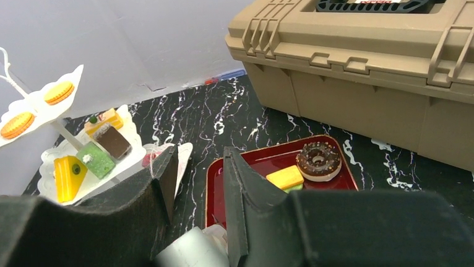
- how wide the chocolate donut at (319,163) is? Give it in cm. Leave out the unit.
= 6.6
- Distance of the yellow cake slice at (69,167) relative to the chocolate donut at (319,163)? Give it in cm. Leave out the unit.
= 40.3
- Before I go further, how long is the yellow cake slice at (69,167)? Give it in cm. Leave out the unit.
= 7.0
